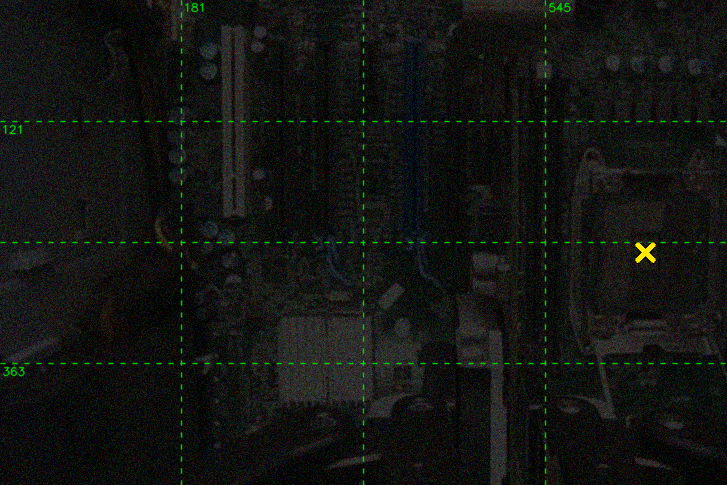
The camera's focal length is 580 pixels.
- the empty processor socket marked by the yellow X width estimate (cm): 8
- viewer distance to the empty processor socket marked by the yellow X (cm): 29
